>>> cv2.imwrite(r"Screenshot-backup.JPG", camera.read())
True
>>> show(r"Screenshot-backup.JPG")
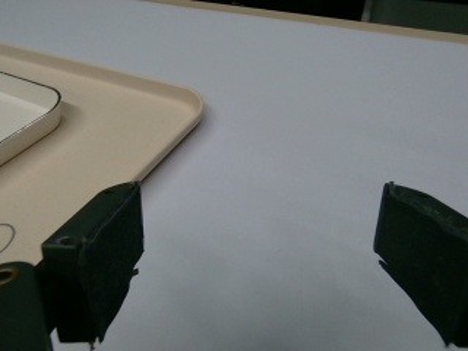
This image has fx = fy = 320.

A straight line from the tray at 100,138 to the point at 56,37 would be 24 cm long.
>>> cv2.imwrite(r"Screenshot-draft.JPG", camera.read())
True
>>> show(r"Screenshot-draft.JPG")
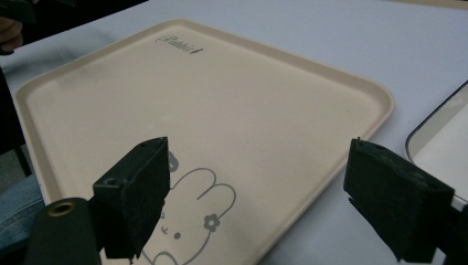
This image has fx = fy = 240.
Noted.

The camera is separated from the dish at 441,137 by 18 cm.
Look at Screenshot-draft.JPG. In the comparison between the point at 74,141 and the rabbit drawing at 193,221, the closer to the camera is the rabbit drawing at 193,221.
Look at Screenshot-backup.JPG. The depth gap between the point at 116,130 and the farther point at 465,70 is 5 cm.
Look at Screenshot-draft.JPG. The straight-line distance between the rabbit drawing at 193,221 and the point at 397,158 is 13 cm.
